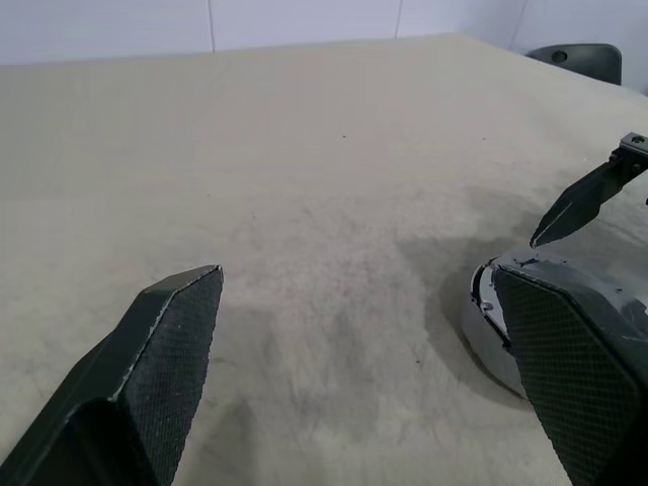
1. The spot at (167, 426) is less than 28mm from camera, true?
No
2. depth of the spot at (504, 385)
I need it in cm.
Approx. 20.0cm
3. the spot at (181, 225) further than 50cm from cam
No
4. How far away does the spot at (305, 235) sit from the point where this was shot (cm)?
Approx. 28.5cm
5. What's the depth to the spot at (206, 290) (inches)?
Approx. 3.7in
